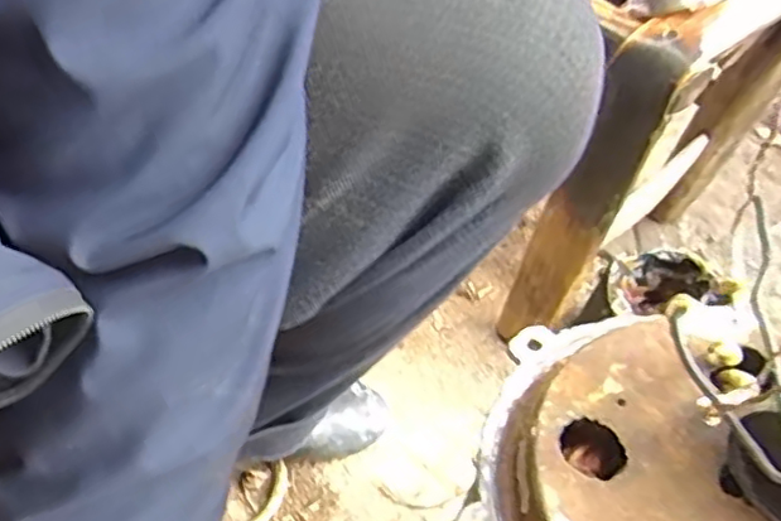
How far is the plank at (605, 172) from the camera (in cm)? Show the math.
Edges: (664, 44), (540, 324)
True span ≈ 25.7 cm
Apparent span = √((664 - 540)² + (324 - 44)²) = 306 px
Focal length ≈ 730 px
Depth = focal length × true span / apparent span = 730 × 25.7 / 306 = 61.3 cm
